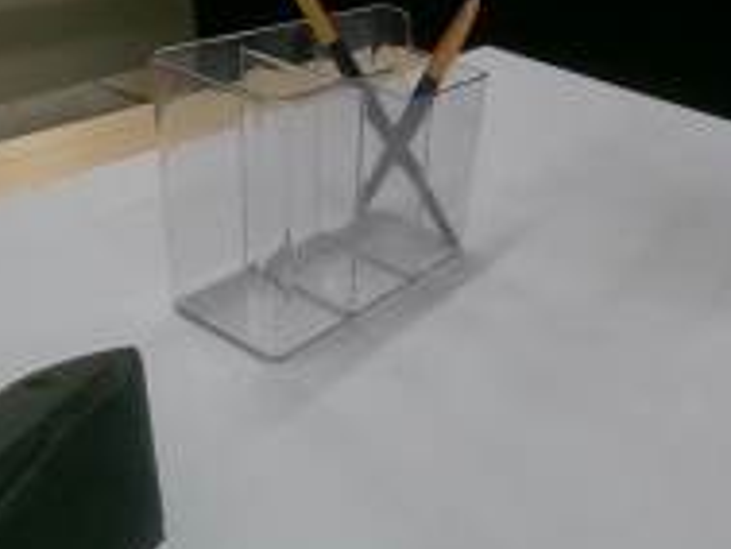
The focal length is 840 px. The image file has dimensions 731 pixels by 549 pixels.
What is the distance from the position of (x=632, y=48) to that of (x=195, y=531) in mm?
898

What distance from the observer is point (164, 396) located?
0.299 m

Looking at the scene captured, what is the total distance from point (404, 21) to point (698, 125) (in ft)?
0.946

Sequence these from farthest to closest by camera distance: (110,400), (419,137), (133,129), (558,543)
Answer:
(133,129)
(419,137)
(558,543)
(110,400)

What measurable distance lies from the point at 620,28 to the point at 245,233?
0.826 metres

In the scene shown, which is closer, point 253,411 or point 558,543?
point 558,543

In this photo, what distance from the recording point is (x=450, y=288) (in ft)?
1.214

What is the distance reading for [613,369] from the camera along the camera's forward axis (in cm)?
32.2

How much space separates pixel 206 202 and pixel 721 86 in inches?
30.78

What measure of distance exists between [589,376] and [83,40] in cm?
163.5

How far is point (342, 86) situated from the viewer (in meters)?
0.285

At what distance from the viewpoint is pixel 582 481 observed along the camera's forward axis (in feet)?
0.879

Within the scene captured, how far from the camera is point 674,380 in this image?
31.6 cm

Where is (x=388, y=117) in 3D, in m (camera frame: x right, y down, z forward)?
(0.009, -0.057, 0.310)

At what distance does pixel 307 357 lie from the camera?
32.2cm

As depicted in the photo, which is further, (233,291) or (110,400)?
(233,291)

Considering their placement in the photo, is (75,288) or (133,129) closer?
(75,288)

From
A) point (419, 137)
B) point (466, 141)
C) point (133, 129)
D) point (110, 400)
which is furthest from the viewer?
point (133, 129)

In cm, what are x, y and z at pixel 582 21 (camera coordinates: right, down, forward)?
(27.0, -31.5, 103.3)

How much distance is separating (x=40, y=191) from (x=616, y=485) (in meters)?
0.304

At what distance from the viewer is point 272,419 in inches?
11.45

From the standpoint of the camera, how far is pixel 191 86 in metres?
0.286

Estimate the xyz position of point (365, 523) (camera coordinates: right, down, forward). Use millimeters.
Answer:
(0, 75, 251)
